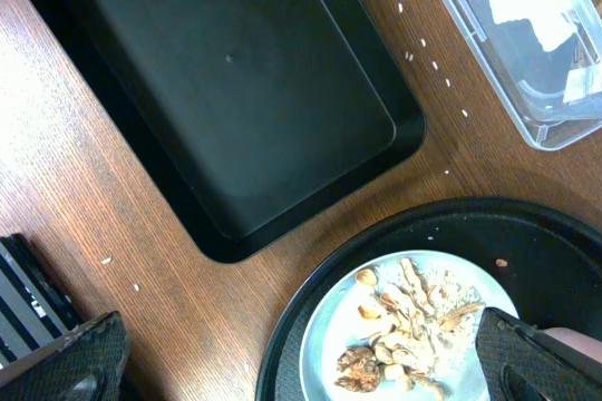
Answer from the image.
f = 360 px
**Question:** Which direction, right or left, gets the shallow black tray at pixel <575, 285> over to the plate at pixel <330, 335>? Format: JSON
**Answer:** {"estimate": "left"}

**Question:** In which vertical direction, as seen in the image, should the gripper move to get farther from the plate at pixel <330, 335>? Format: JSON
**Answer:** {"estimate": "up"}

